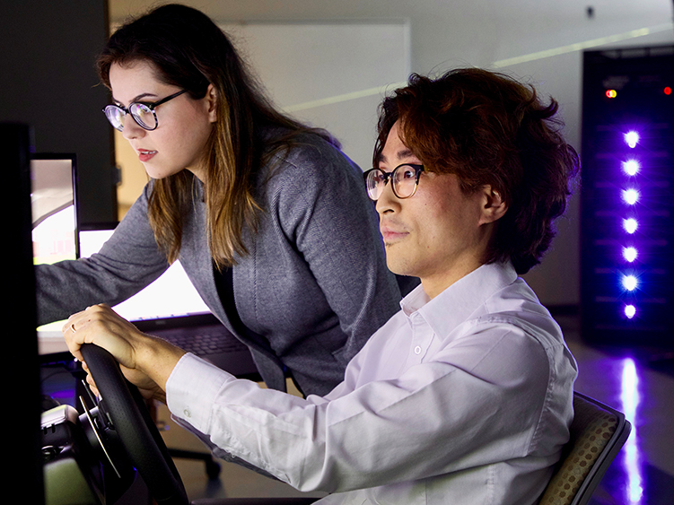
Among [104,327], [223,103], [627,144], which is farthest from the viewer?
[627,144]

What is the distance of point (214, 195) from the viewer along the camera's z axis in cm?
135

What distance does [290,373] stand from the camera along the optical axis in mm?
1554

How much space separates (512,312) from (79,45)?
6.56 feet

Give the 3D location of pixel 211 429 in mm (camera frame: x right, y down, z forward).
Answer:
(-156, 219, 792)

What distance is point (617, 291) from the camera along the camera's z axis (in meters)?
4.98

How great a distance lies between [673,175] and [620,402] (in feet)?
6.32

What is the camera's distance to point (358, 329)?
137 centimetres

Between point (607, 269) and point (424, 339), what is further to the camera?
point (607, 269)

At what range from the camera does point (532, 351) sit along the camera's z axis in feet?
2.61

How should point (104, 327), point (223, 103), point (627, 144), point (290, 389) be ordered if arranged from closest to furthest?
point (104, 327)
point (223, 103)
point (290, 389)
point (627, 144)

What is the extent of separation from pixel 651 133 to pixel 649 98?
25 cm

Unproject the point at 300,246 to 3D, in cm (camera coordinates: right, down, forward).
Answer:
(-8, -1, 136)

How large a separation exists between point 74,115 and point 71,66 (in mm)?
171

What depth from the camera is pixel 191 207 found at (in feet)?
4.90

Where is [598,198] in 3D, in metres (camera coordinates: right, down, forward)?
(1.95, -0.40, 4.94)

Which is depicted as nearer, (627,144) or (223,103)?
(223,103)

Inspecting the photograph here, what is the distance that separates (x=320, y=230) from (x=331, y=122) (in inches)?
167

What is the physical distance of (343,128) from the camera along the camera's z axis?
17.8 feet

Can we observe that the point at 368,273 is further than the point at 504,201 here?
Yes

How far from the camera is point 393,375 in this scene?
111cm

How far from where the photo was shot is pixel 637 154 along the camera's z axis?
15.8ft

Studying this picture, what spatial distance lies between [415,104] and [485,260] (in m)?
0.27
